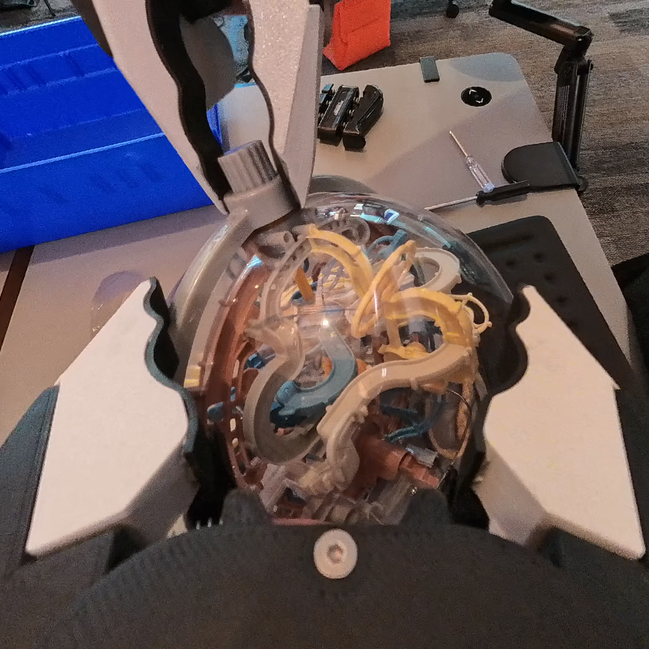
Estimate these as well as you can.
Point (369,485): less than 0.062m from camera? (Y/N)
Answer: N
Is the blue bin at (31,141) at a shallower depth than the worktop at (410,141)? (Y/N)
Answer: N
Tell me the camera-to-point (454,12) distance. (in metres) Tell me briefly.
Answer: Point (454,12) lies at roughly 1.60m from the camera.
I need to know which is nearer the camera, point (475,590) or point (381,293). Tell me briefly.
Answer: Looking at point (475,590) and point (381,293), the camera sits closer to point (475,590).
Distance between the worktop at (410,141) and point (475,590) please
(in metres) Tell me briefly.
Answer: The Euclidean distance from the worktop at (410,141) to point (475,590) measures 0.43m.
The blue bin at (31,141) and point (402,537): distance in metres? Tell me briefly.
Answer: The estimated distance from point (402,537) to the blue bin at (31,141) is 0.62m.
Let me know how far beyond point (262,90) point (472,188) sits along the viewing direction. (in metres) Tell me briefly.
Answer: Compared with point (262,90), point (472,188) is farther from the lens by 0.24m.
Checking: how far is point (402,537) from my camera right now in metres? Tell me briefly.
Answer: The range from the camera to point (402,537) is 0.05m.
